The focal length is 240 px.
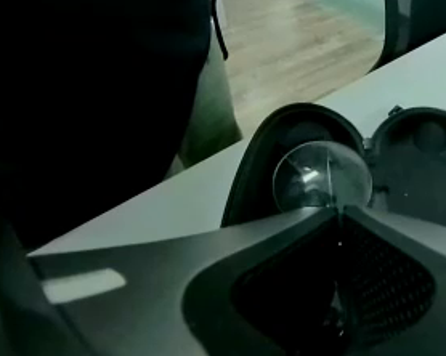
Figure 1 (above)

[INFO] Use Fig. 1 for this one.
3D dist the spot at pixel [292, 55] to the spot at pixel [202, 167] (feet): 4.8
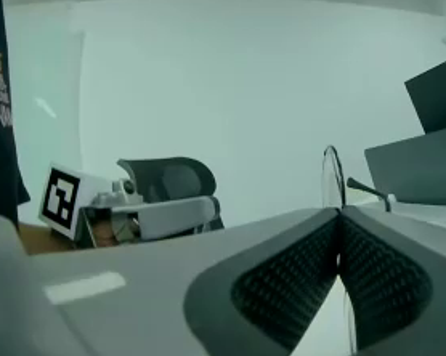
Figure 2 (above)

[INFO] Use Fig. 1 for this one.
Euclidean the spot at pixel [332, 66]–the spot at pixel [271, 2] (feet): 3.6
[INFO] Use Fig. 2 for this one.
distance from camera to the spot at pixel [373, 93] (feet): 5.8
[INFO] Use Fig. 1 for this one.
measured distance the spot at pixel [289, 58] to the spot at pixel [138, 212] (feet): 4.8
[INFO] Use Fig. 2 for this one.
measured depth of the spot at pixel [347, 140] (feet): 5.7
